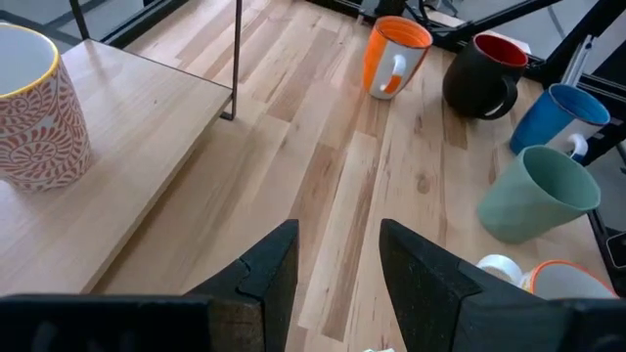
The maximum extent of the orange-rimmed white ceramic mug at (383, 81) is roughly 0.121 meters.
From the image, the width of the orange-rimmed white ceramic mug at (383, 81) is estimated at 0.076 meters.
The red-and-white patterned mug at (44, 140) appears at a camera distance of 0.224 meters.
